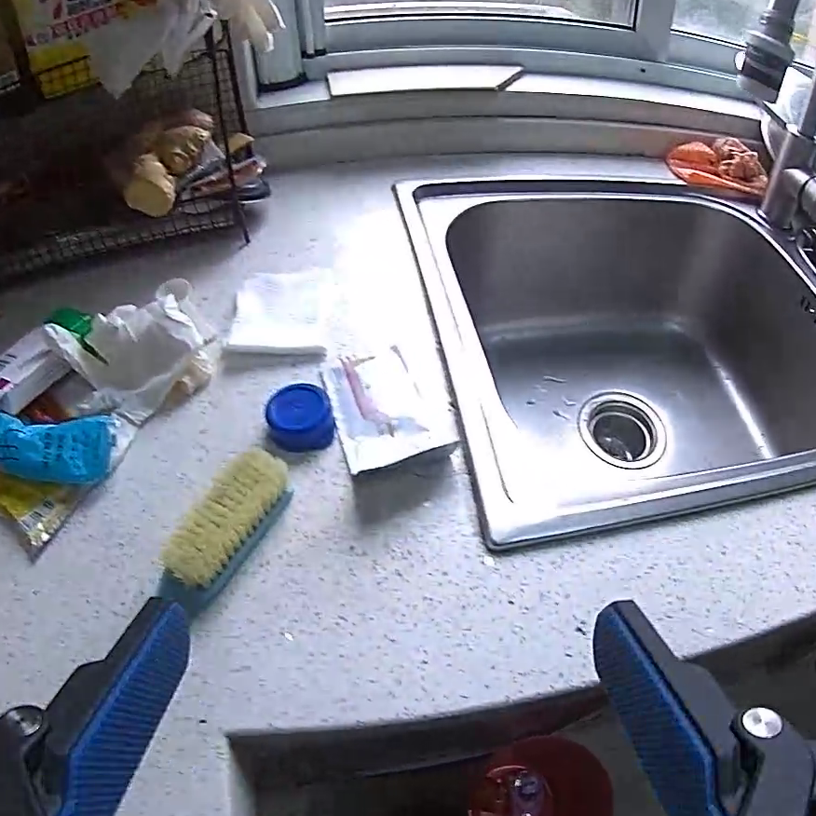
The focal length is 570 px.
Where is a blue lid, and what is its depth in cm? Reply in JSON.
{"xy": [299, 417], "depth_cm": 33.4}
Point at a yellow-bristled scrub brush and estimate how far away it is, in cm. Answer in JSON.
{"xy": [224, 529], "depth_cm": 28.4}
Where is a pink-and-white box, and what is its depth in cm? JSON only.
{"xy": [6, 380], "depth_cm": 33.3}
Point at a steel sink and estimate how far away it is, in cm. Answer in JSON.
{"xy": [648, 343], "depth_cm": 64.0}
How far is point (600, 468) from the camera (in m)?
0.55
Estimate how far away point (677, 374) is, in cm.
61.4
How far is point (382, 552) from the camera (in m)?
0.30
